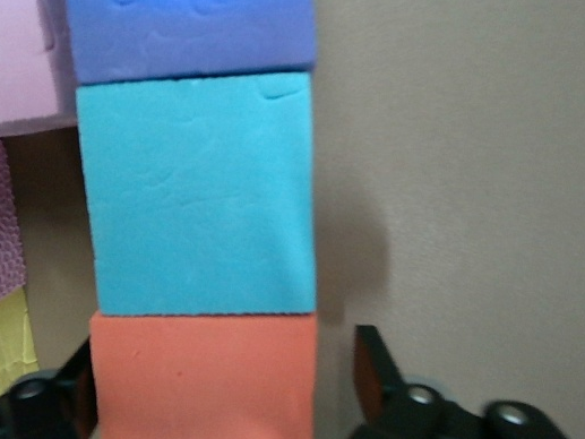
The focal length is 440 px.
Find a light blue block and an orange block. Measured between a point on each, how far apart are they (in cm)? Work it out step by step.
Light blue block: at (197, 164), depth ~ 10.9 cm
Orange block: at (187, 384), depth ~ 11.7 cm
Difference in the image plane ~ 5.8 cm
Depth difference = 11.7 - 10.9 = 0.8 cm
Total distance = sqrt(difference in the image plane**2 + depth difference**2) = sqrt(5.8**2 + 0.8**2) = 5.9 cm
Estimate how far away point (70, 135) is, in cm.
17.0
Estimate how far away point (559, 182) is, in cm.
16.0
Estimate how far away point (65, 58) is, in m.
0.112
